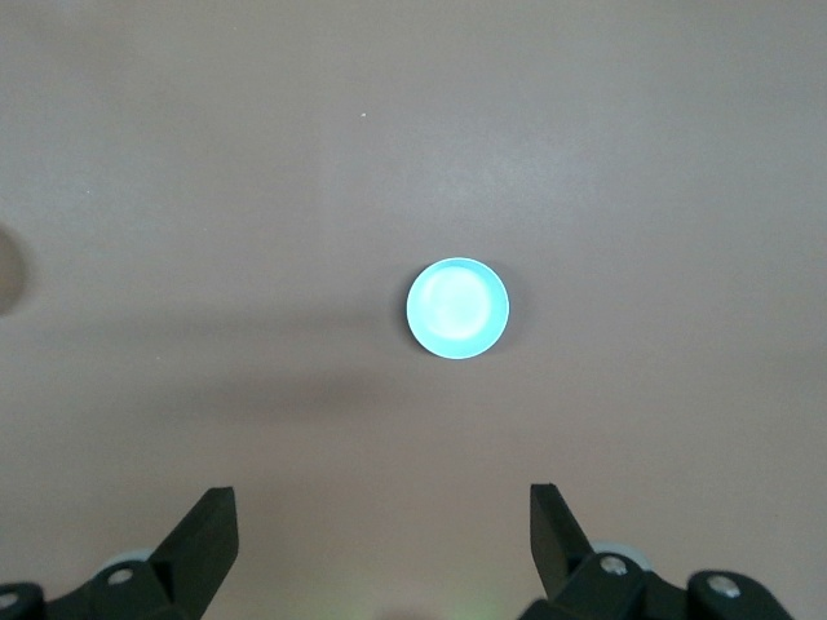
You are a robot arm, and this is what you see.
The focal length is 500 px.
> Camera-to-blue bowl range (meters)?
0.616
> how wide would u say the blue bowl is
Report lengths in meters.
0.122
